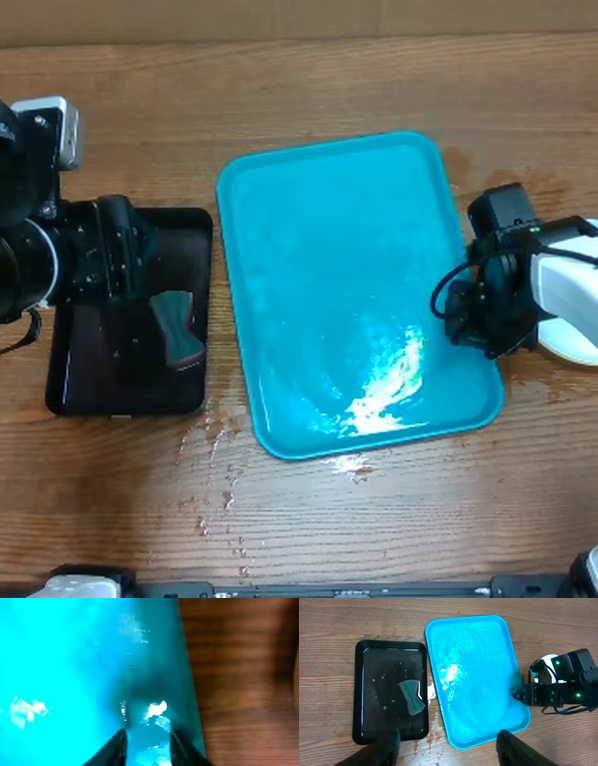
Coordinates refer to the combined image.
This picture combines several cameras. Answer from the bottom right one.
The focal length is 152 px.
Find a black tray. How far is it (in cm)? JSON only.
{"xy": [373, 672], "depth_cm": 42.9}
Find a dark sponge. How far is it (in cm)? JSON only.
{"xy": [412, 697], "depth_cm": 42.3}
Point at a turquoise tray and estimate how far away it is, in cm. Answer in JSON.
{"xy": [486, 644], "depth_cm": 53.3}
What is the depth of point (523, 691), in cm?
46.7
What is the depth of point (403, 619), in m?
0.47
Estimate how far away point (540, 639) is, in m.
0.60
